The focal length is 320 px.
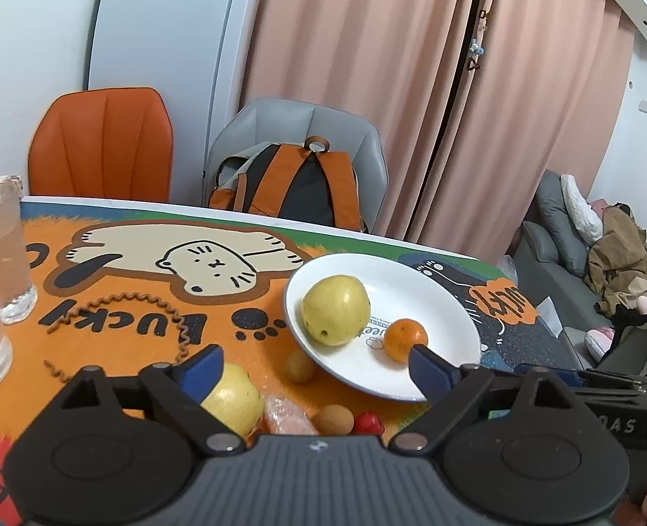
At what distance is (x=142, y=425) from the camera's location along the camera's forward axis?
0.057m

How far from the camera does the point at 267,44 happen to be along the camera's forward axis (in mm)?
1168

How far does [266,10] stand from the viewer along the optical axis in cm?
106.8

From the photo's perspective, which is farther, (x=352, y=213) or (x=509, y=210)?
(x=509, y=210)

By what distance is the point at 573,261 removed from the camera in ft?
5.085

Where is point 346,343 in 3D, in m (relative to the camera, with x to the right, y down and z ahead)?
(0.023, 0.077, 0.302)

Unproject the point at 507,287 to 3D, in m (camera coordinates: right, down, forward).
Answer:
(0.332, 0.042, 0.509)

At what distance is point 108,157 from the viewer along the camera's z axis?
0.789m

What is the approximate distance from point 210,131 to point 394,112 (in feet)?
2.956

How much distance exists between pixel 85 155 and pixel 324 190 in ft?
2.451

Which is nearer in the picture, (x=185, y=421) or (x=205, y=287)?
(x=185, y=421)

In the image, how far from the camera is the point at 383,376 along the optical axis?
0.909 ft

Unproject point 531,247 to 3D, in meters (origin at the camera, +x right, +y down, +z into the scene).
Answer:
(1.344, -0.109, 1.750)

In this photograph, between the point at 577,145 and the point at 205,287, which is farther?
the point at 577,145

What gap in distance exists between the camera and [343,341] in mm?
276

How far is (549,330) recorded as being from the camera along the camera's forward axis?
419mm

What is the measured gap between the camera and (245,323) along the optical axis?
0.304m

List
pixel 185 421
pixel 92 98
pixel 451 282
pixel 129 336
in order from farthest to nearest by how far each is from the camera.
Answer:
1. pixel 92 98
2. pixel 451 282
3. pixel 129 336
4. pixel 185 421

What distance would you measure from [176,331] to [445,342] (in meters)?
0.274

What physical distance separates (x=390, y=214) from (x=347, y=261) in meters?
1.384

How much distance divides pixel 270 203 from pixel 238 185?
0.088 m

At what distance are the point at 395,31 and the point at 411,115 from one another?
0.437 m

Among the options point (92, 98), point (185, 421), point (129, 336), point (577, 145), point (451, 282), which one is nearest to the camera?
point (185, 421)
